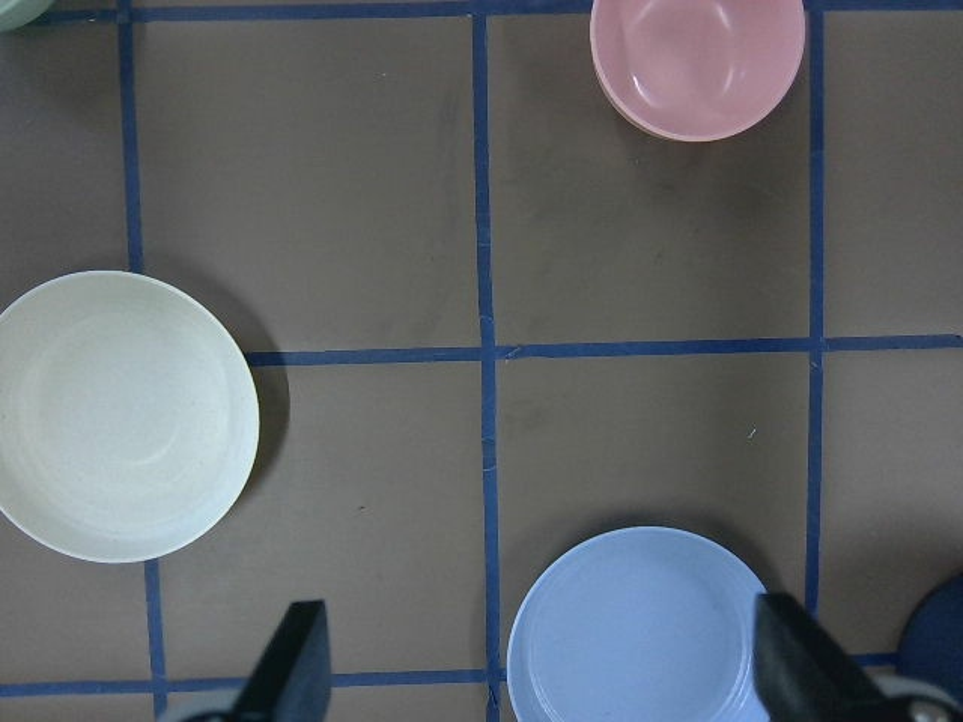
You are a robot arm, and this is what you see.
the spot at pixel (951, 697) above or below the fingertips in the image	below
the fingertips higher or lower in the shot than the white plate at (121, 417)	lower
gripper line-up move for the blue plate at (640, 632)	right: 102 mm / down: 177 mm
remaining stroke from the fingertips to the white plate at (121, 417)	334 mm
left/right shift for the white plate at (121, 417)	left: 271 mm
